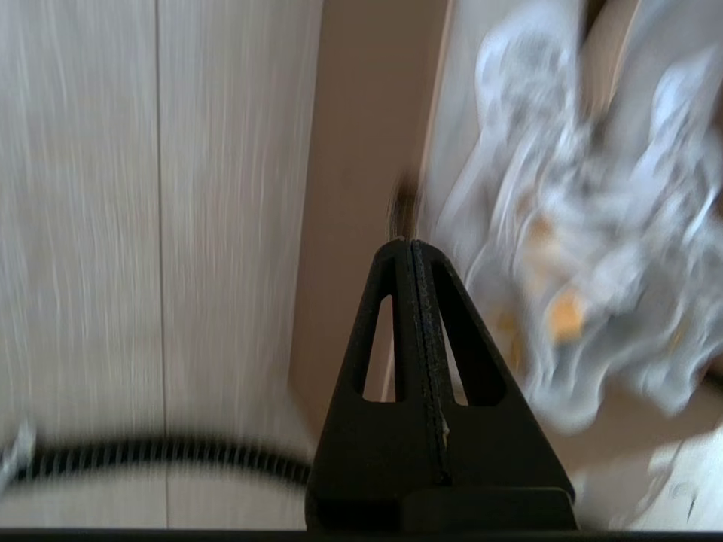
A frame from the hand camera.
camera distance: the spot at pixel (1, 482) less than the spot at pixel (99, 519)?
Yes.
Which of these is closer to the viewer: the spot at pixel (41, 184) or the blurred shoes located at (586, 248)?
The spot at pixel (41, 184).
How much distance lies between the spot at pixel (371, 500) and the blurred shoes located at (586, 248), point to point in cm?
About 23.7 centimetres.
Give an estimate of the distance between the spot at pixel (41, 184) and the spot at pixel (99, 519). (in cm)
About 20.7 centimetres.
